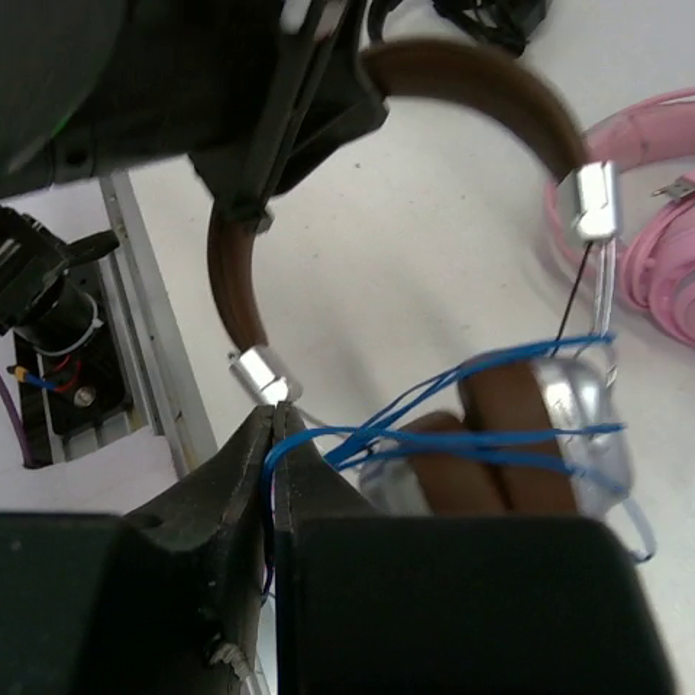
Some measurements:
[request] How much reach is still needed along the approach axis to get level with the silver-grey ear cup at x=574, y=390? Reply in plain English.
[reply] Along where the gripper points, the separation between its tips and the silver-grey ear cup at x=574, y=390 is 3.5 centimeters.
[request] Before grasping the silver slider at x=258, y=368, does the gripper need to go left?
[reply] Yes.
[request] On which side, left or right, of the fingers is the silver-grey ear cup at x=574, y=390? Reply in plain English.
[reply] In the photo, the silver-grey ear cup at x=574, y=390 is found to the right of the gripper.
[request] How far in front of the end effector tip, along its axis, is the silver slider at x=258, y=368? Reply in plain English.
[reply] Along where the gripper points, the separation between its tips and the silver slider at x=258, y=368 is 5.8 centimeters.
